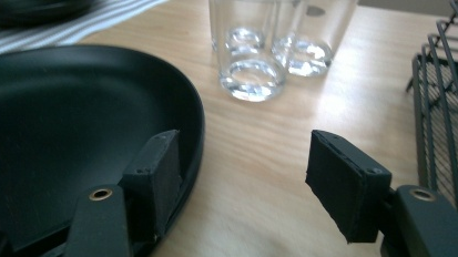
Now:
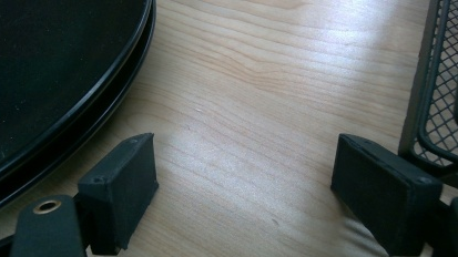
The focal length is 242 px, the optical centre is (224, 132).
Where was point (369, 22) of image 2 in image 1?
[368, 131]
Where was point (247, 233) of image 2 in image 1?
out of view
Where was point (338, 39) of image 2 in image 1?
hidden
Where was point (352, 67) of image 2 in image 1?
hidden
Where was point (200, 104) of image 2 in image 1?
[237, 205]
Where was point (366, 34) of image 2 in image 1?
[367, 141]
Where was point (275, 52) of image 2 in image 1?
[295, 157]
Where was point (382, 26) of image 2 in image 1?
[378, 134]
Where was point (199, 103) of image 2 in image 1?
[236, 204]
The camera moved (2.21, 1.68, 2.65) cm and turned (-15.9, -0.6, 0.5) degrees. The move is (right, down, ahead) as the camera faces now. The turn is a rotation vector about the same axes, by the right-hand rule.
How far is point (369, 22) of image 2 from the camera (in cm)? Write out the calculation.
Same point in image 1: (368, 131)
Lens distortion: small
With the camera's turn undone = (368, 131) rotated by (15.9, 0.6, -0.5) degrees = (377, 60)
Parallax in y = 60 − 22 = 38 px
Pixels from centre = 60 − 132 = -72 px
Depth = (focal length × move down − pixels from centre × move ahead) ÷ parallax = (242 × 1.68 − (-72) × 2.65) ÷ 38 = (406.56 − (-190.8)) ÷ 38 = 597.36 ÷ 38 = 15.7 cm
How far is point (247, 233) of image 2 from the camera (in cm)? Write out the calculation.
Same point in image 1: out of view, so can't triangulate
Depth by eye ≈ 9.3 cm
